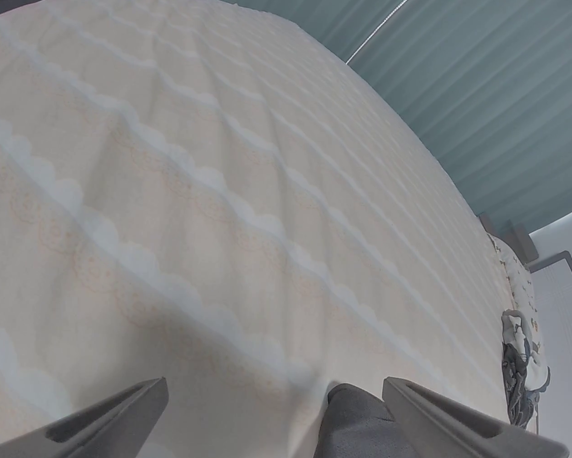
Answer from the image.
In terms of distance to the camera, between the spot at pixel (371,457) and the spot at pixel (267,219) the larger belongs to the spot at pixel (267,219).
When the spot at pixel (269,200) and the spot at pixel (129,188) are compared by distance to the camera, the closer is the spot at pixel (129,188).
The distance from the camera to the spot at pixel (405,322) is 9 in.
The distance from the camera to the spot at pixel (101,126) is 5 in.
